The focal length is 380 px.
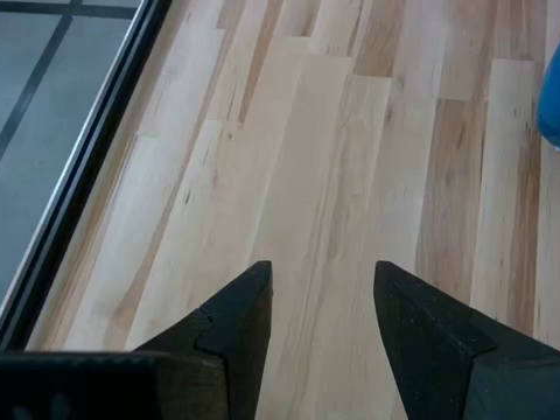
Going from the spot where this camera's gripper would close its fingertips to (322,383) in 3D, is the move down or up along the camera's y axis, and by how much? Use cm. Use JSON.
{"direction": "down", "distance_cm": 11.0}

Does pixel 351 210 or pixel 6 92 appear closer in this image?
pixel 351 210

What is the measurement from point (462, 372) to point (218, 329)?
0.042m

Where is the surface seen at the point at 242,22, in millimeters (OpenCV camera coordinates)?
(-42, -210, 426)

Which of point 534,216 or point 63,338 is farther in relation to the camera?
point 63,338

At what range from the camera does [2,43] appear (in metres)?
1.878

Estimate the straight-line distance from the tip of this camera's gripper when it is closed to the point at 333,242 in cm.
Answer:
21.1

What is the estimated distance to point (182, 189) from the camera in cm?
36.6

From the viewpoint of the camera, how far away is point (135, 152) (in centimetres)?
39.4

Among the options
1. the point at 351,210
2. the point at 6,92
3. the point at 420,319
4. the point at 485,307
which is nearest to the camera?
the point at 420,319

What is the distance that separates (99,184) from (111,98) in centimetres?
9.5

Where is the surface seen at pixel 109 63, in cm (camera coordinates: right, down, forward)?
(-74.5, -63.9, 167.1)

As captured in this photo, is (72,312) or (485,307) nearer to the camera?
(485,307)

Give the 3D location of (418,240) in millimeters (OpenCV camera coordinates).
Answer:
(112, 25, 302)

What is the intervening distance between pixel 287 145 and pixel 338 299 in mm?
150

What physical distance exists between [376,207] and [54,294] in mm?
305

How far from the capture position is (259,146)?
0.365m

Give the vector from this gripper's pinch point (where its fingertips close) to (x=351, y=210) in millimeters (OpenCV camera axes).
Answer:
(47, -19, 214)

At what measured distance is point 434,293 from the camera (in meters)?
0.082

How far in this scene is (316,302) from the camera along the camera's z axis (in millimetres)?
303

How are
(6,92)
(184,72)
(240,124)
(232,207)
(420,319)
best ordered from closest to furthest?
(420,319)
(232,207)
(240,124)
(184,72)
(6,92)

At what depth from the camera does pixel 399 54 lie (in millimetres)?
368

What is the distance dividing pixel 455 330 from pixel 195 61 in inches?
16.50

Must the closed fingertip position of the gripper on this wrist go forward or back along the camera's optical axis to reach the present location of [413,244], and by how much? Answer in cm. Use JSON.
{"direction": "forward", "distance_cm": 19.3}

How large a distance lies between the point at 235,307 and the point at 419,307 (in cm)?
3.7

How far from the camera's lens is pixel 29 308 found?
0.347m

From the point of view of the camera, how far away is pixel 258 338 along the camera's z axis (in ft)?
0.262
